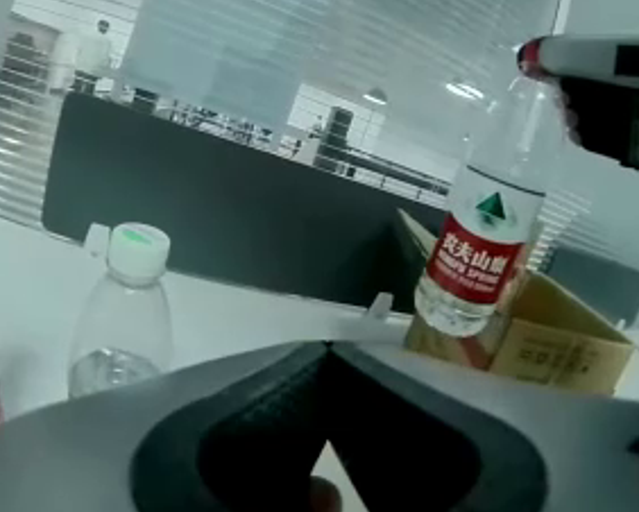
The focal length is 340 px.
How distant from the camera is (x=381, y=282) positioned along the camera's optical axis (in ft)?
2.286

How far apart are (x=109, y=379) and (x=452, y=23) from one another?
2.494 ft

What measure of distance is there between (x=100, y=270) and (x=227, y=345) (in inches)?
9.18

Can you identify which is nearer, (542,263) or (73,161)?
(73,161)

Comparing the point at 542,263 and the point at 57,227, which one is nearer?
the point at 57,227

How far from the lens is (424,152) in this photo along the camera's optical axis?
66.6cm

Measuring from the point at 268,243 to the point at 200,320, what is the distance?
0.576 ft

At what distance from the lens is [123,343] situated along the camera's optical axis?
0.182 meters

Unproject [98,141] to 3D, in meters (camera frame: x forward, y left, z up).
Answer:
(0.455, 0.346, 0.162)

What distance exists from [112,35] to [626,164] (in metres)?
0.708

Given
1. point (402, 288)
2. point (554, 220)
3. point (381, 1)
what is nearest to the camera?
point (381, 1)

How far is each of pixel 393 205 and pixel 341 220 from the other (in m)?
0.105

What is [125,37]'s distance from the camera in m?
0.449

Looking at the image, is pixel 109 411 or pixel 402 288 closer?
pixel 109 411

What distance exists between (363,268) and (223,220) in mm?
282

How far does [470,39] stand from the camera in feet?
1.890

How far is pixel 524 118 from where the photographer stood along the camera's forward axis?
191 mm

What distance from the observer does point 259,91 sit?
0.548m

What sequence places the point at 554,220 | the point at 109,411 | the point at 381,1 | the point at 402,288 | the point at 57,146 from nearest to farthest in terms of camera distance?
the point at 109,411 < the point at 57,146 < the point at 381,1 < the point at 402,288 < the point at 554,220

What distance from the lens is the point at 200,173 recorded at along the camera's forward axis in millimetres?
516

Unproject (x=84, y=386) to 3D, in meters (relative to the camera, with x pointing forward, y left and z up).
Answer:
(0.186, 0.139, -0.085)

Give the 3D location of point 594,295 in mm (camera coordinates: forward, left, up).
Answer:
(973, -901, -175)

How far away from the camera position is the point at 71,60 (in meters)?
0.438
